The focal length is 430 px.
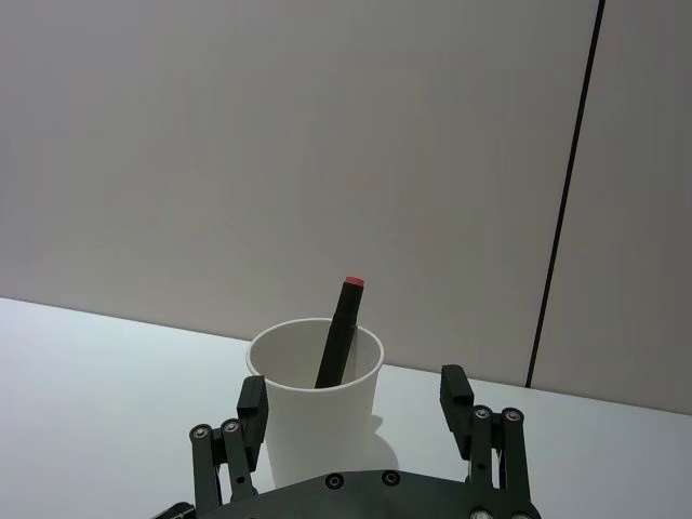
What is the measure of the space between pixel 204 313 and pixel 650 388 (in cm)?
45.6

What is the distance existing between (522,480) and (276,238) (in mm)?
347

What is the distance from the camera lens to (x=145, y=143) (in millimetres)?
438

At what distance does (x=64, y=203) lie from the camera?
0.49 m

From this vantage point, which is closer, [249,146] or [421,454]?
[421,454]

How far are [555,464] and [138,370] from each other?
389 millimetres

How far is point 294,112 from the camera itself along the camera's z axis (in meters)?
0.38

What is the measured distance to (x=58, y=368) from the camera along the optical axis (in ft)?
1.42

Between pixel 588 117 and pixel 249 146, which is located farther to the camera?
pixel 249 146

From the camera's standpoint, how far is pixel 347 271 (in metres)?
0.42

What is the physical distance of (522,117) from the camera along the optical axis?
1.089 feet

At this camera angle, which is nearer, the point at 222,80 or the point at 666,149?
the point at 666,149

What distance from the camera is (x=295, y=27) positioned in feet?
1.17

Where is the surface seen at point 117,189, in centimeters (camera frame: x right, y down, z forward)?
(-24.9, -7.8, 46.8)

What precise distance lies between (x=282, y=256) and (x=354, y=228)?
8.4 cm

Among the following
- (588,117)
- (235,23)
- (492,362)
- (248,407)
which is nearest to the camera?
(248,407)

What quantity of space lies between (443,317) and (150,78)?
0.37 meters

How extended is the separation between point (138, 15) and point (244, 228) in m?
0.22

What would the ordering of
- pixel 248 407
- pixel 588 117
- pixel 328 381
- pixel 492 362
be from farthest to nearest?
pixel 492 362, pixel 588 117, pixel 328 381, pixel 248 407

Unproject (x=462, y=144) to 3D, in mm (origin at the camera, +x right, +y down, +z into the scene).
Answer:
(99, -96, 352)

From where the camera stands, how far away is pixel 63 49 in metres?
0.42

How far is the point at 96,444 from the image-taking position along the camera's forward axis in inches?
13.48

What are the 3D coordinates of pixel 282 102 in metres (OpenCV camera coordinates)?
(-0.054, -0.142, 0.382)
